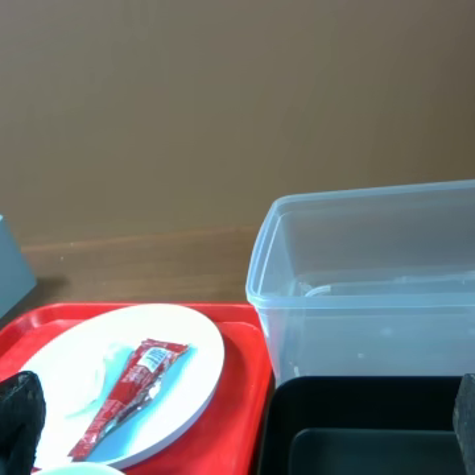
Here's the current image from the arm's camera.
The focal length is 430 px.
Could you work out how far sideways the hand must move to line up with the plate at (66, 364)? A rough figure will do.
17 centimeters to the left
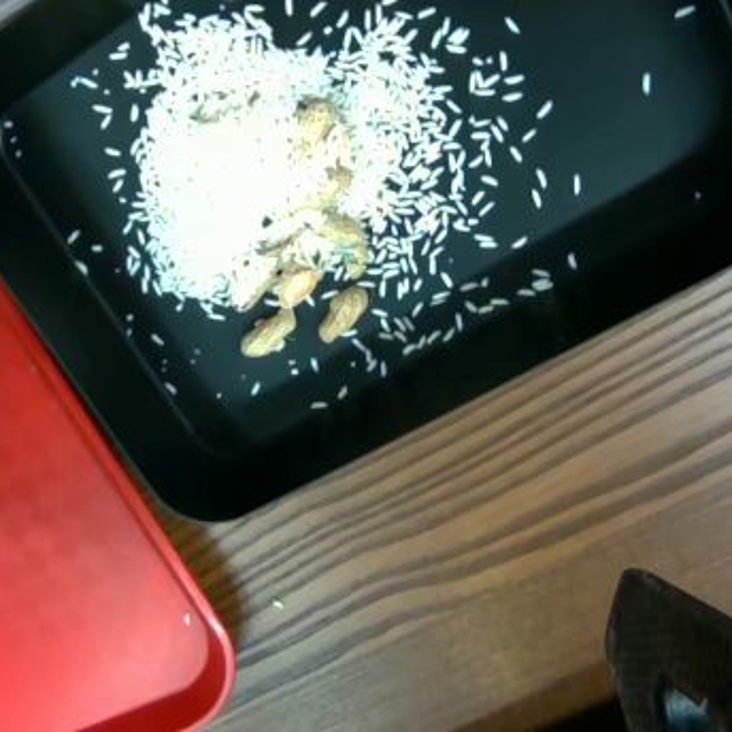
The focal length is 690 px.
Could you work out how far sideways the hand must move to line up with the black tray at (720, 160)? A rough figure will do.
16 centimeters to the right
